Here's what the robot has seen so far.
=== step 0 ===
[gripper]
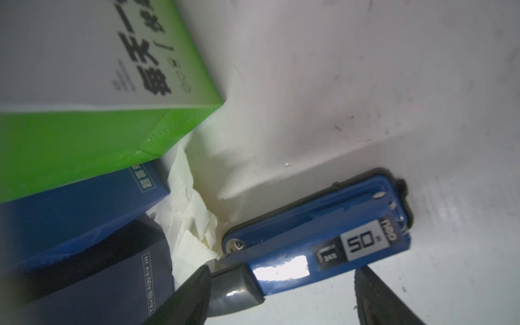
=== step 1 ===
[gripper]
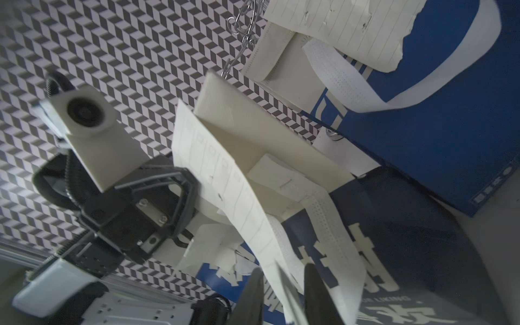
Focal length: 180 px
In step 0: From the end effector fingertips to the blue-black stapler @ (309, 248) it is 2.1 cm.
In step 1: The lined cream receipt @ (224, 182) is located 5.7 cm from the end effector's fingertips.
